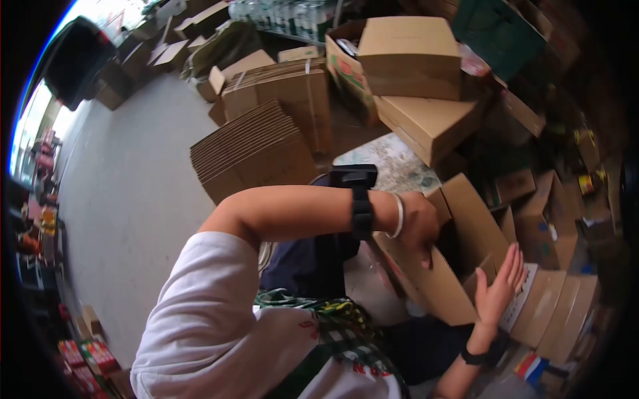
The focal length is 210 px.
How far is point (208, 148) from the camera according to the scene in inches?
26.50

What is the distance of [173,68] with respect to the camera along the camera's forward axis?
1101 millimetres

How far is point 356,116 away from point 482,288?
81.3 centimetres

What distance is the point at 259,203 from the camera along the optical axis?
0.24m

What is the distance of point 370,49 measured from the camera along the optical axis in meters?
0.41

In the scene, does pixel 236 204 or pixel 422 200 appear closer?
pixel 236 204

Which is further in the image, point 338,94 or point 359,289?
point 338,94

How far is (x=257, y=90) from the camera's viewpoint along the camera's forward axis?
2.196 feet

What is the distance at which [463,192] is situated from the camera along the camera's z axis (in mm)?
298

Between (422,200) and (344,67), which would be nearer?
(422,200)

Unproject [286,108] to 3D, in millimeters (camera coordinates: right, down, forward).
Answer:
(-146, -344, 748)

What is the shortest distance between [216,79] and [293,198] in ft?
2.91

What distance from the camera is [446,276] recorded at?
0.26 metres

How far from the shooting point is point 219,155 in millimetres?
662

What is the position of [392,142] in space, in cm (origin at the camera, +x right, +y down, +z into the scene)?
(23.3, -17.9, 64.8)

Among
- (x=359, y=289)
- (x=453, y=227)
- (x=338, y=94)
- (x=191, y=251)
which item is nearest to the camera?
(x=191, y=251)

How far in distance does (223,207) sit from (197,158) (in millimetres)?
584

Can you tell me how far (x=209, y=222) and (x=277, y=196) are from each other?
92 mm

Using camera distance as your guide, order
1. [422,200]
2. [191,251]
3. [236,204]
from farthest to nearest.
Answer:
[422,200], [236,204], [191,251]

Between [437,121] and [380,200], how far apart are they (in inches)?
14.26

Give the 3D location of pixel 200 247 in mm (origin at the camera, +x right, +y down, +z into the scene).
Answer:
(-128, 54, 181)

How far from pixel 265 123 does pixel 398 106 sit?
0.45 meters

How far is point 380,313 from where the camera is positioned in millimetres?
735
